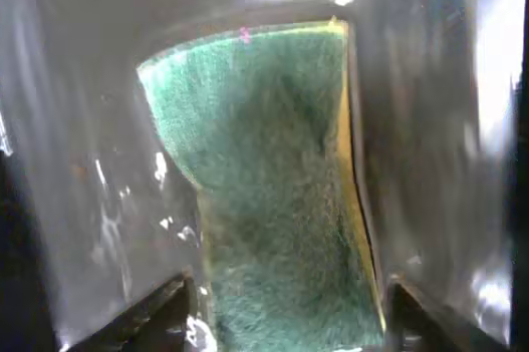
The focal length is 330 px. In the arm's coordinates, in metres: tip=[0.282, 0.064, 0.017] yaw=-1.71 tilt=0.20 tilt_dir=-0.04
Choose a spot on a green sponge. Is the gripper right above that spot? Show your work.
Green sponge: pixel (263, 192)
Where the gripper would land: (291, 249)
Offset right in the image ≈ -0.008 m
Offset up in the image ≈ 0.028 m
Image right, in the arm's axes = (cos(yaw), sin(yaw)) = (cos(-1.71), sin(-1.71)) = (-0.139, -0.990)
Image up, in the arm's axes = (-sin(yaw), cos(yaw)) = (0.990, -0.139)
Move = offset right × image right + offset up × image up = -0.008 × (-0.139, -0.990) + 0.028 × (0.990, -0.139) = (0.029, 0.004) m
Target = tip + move = (0.282, 0.064) + (0.029, 0.004) = (0.311, 0.068) m
Distance to move = √(0.029² + 0.004²) = 0.029 m
Lined up (within 0.02 m)? 0.029 ≥ 0.02, so no
